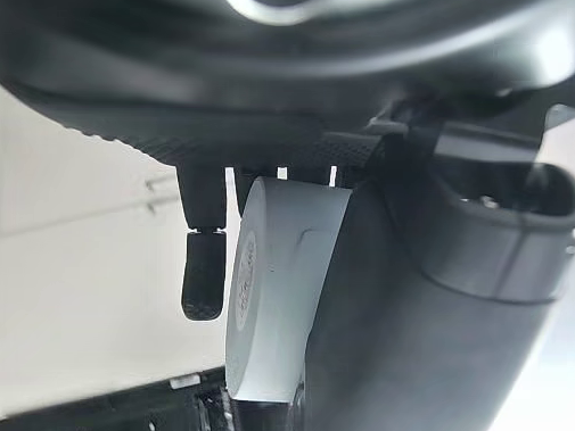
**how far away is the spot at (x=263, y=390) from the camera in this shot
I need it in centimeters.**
9.6 centimeters from the camera.

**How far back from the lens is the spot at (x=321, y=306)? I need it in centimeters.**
It's roughly 8.0 centimeters from the lens.

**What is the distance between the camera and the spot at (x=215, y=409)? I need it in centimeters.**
It's about 67.5 centimeters away.

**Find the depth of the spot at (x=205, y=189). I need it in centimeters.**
Close to 13.5 centimeters.

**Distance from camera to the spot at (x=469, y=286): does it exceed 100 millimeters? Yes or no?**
No

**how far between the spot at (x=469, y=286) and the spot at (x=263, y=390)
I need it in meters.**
0.067 meters or so.

